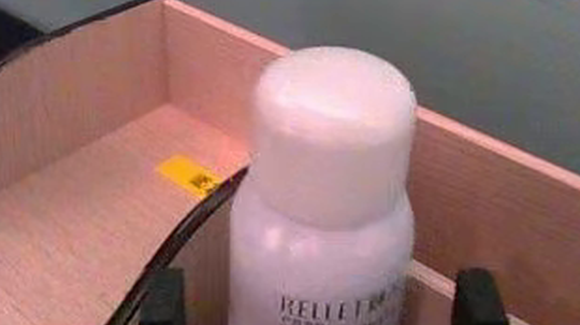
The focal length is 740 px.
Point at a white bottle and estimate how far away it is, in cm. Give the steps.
Position in the image: (320, 210)
Edges: (230, 244), (410, 247)
Size in pixels = sqrt((410 - 230)^2 + (247 - 244)^2) = 180 px
Real size ≈ 4.2 cm
Depth = focal length * real size / size in pixels = 740 * 4.2 / 180 = 17.3 cm
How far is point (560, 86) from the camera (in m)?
0.313
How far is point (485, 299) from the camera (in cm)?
15.0
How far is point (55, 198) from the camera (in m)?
0.285
